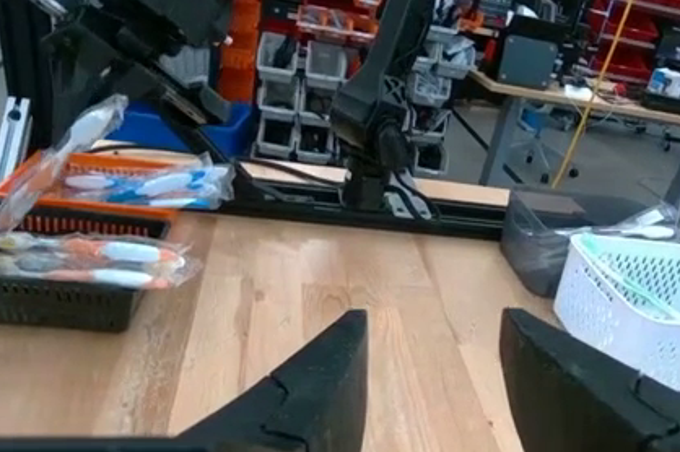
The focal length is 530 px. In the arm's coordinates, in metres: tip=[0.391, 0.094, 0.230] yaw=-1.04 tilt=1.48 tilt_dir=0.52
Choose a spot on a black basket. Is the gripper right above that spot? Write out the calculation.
Black basket: at (23, 285)
Spot straight below the gripper: below the picture
Offset right in the picture ≈ -0.248 m
Offset up in the picture ≈ 0.231 m
Picture right, in the arm's axes = (cos(yaw), sin(yaw)) = (cos(-1.04), sin(-1.04)) = (0.506, -0.862)
Picture up, in the arm's axes = (-sin(yaw), cos(yaw)) = (0.862, 0.506)
Move = offset right × picture right + offset up × picture up = -0.248 × (0.506, -0.862) + 0.231 × (0.862, 0.506) = (0.074, 0.331) m
New position = tip + move = (0.391, 0.094) + (0.074, 0.331) = (0.465, 0.425) m
Length of the move = √(0.074² + 0.331²) = 0.339 m
Lined up (within 0.02 m)? 0.339 ≥ 0.02, so no
